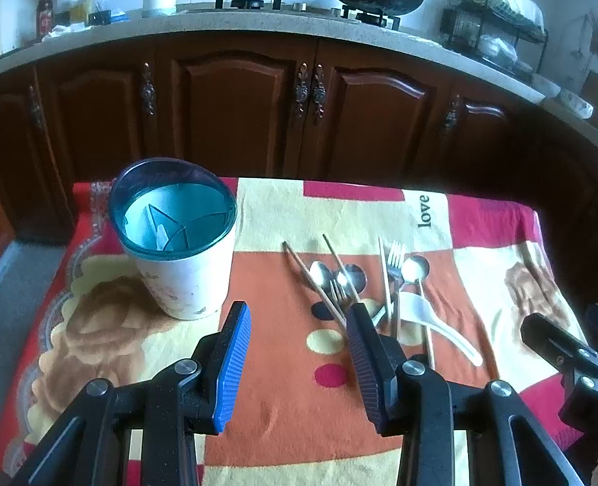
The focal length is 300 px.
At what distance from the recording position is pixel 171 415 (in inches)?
2.38

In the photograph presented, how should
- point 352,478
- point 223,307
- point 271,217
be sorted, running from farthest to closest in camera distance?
1. point 271,217
2. point 223,307
3. point 352,478

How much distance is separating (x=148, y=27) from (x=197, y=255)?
2.106ft

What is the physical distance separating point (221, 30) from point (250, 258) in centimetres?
55.5

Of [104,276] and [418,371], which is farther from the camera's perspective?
[104,276]

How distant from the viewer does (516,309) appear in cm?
37.3

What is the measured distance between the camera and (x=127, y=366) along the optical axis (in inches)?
10.16

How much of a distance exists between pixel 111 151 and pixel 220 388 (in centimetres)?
90.4

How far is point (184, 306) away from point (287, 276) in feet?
0.451

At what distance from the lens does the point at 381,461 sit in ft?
0.729

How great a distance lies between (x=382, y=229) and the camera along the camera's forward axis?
440 mm

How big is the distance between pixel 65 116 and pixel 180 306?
30.86 inches

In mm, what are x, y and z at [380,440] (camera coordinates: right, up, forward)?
(79, -190, 238)

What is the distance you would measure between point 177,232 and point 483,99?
0.914 metres

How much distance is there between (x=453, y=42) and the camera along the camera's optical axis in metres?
1.005

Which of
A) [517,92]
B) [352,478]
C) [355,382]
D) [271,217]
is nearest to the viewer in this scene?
[352,478]

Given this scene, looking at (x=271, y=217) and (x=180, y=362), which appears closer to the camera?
(x=180, y=362)

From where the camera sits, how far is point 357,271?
381mm

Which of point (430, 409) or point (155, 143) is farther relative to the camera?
point (155, 143)

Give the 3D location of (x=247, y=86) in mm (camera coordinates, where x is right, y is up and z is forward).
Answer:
(-128, 389, 675)

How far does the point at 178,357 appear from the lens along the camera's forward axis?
0.279 meters

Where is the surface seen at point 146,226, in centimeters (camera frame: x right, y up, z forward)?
(-16.1, 1.7, 29.2)

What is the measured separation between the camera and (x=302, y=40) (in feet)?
1.968
